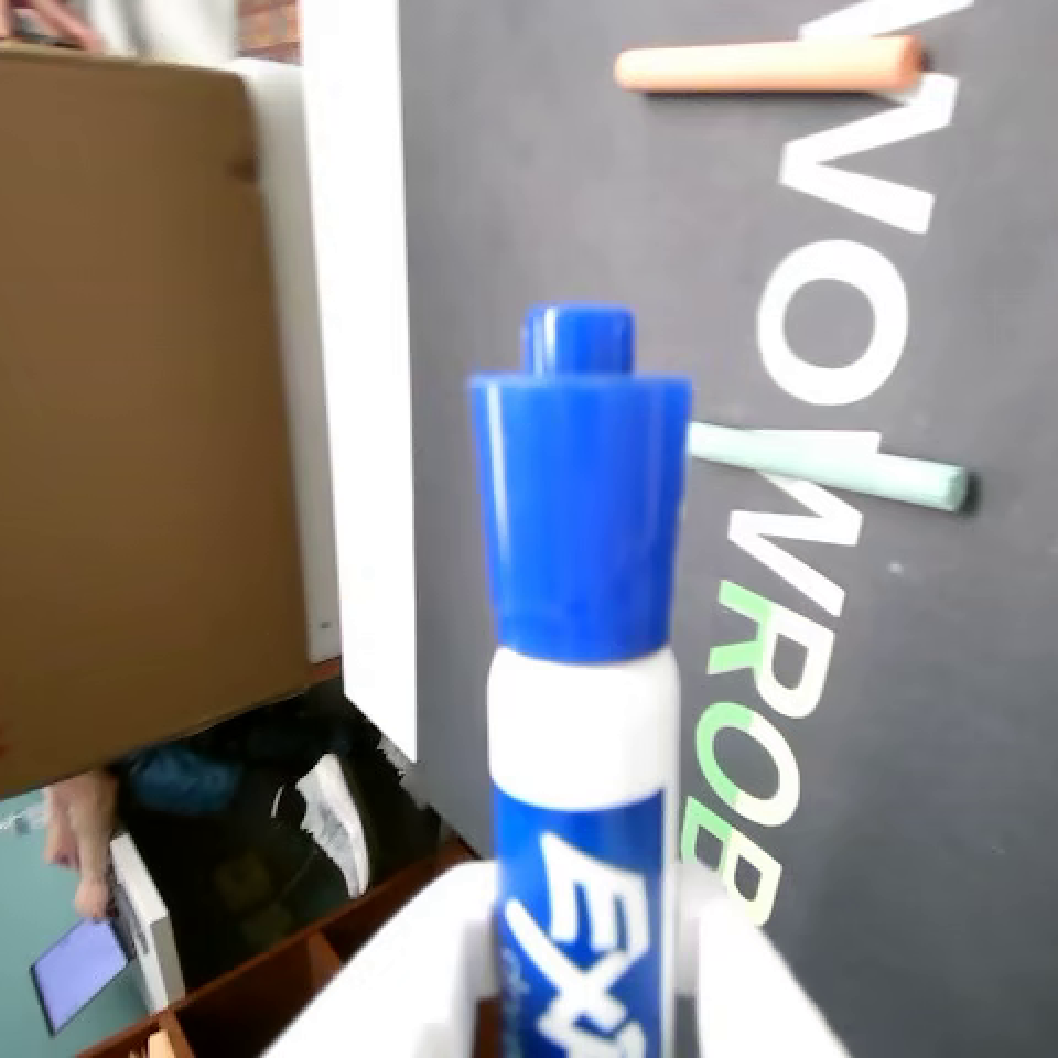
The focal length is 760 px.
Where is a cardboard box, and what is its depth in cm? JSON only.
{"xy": [93, 397], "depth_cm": 40.6}
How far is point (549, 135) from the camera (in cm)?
23.8
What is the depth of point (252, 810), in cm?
159.3
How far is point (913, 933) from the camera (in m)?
0.207
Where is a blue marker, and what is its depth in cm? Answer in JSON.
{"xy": [580, 627], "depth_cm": 8.6}
